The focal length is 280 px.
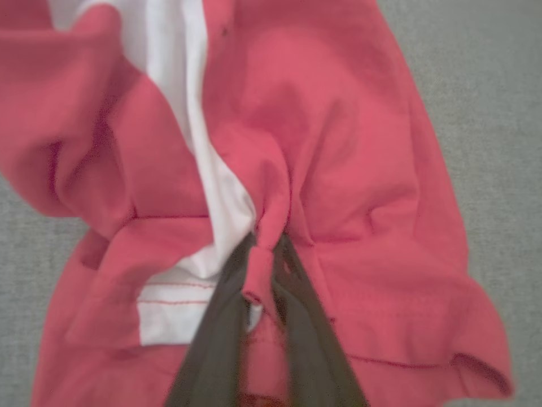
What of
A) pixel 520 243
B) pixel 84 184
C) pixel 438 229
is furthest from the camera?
pixel 520 243

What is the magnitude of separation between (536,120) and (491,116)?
33 millimetres

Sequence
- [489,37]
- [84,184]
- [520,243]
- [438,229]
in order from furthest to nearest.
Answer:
1. [489,37]
2. [520,243]
3. [438,229]
4. [84,184]

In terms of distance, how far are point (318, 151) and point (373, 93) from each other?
0.04 meters

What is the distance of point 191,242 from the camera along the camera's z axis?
0.09m

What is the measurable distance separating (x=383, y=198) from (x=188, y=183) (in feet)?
0.23

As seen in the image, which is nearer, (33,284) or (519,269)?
(33,284)

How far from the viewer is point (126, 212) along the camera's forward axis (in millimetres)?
91

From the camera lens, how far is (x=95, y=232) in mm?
95

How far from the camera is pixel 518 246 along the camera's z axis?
13.0 centimetres

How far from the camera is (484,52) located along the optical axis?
0.519 ft

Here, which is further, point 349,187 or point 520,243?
point 520,243

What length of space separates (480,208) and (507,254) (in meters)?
0.03

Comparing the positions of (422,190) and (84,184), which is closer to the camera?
(84,184)

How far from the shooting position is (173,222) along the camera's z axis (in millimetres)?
94

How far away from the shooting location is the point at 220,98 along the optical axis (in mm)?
101

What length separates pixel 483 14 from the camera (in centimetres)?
16.9

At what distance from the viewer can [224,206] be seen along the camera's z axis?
8.9 cm

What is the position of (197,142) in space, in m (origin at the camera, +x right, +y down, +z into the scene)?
(-0.024, -0.020, 0.089)

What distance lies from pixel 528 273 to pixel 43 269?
0.21 m

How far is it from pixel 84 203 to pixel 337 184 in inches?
3.40

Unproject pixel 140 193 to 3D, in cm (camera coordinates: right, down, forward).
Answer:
(-4.2, -0.3, 8.8)

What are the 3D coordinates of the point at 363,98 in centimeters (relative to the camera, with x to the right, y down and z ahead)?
(3.6, -4.0, 10.8)
